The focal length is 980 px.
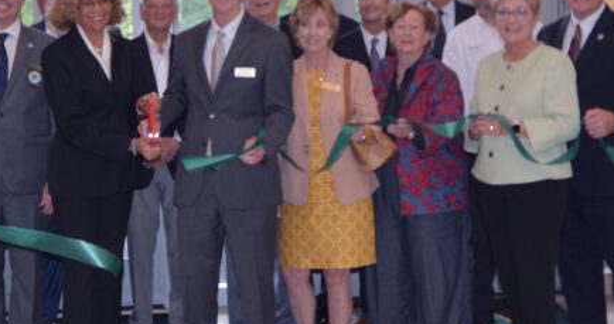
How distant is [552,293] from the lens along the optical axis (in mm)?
4099

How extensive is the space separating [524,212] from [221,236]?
1199 mm

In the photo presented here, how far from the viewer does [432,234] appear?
435cm

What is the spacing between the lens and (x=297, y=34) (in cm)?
401

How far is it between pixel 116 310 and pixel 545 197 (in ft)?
5.75

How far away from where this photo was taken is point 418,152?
4.30 m

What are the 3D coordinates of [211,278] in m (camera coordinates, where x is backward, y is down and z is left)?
(-3.87, 0.46, 0.38)

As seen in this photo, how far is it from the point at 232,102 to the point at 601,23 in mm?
1613

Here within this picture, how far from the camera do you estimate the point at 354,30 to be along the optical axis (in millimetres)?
4777

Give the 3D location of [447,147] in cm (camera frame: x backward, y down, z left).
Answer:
(-435, -6, -60)

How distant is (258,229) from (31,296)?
4.06 ft

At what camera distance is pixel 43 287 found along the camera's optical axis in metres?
4.51

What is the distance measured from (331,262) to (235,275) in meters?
0.42

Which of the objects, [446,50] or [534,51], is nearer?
[534,51]

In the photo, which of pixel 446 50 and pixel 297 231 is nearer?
pixel 297 231

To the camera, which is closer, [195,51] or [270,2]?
[195,51]

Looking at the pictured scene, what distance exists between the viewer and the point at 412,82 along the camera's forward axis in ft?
14.0

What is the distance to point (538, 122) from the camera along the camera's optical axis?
3847 millimetres

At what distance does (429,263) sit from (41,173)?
1.74 m

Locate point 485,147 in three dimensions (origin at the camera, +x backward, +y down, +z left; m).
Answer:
(-4.04, -0.06, -0.71)

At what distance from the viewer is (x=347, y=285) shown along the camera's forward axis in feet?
13.9
